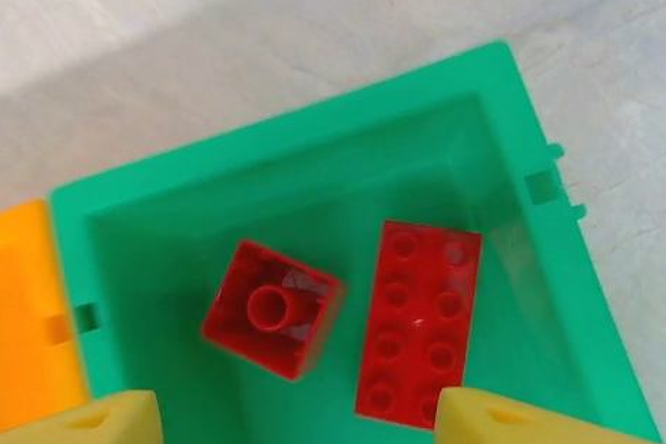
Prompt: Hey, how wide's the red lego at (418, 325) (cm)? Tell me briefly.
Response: From the image, the width of the red lego at (418, 325) is estimated at 3 centimeters.

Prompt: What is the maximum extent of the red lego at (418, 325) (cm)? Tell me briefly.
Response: The longest visible dimension of the red lego at (418, 325) is 6 centimeters.

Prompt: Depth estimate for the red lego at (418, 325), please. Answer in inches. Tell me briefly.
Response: The range from the camera to the red lego at (418, 325) is 7 inches.

